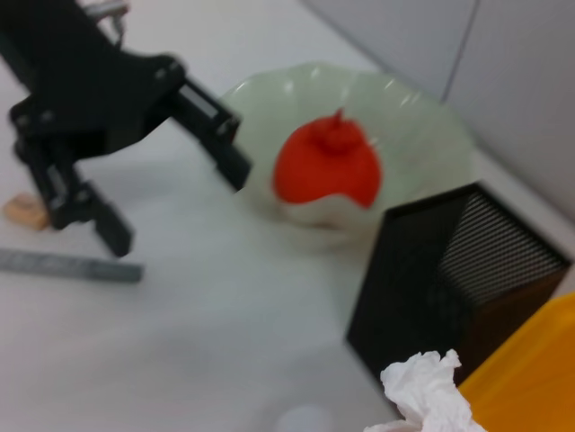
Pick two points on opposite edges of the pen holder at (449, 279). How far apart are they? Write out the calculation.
Real size ≈ 12.6 cm
Edge pixels: (362, 361), (510, 212)
Size in the image = √((510 − 362)² + (361 − 212)²) = 210 px
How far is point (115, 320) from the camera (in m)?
0.35
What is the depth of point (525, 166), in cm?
52.1
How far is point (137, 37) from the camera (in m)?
0.66
